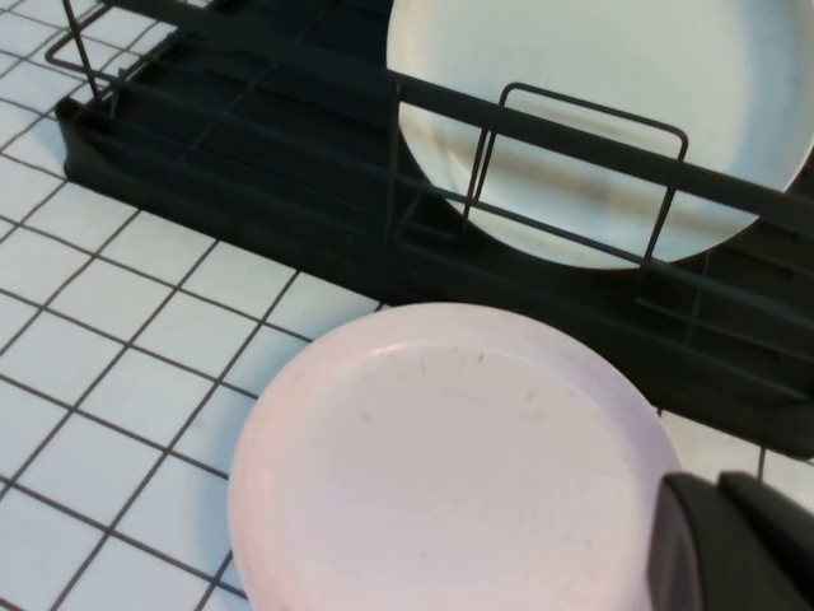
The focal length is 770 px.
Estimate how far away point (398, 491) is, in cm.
34.5
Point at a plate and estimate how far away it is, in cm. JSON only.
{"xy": [445, 472], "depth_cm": 35.2}
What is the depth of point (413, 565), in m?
0.324
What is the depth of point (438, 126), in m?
0.379
